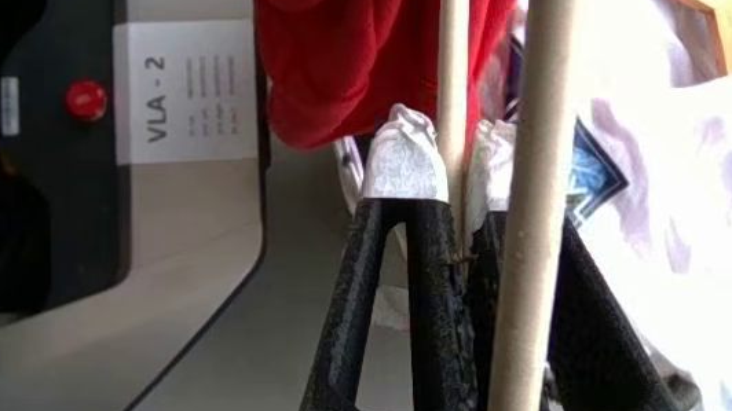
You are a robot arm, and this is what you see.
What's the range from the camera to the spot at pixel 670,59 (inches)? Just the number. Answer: 24.2
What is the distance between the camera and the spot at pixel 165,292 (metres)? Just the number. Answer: 0.632
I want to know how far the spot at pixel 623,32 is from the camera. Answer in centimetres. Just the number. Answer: 60.0
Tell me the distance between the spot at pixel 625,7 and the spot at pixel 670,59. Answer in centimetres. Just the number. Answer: 4.9
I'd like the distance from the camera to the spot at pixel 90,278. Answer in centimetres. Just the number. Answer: 62.7
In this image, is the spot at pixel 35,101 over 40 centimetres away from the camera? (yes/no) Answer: Yes
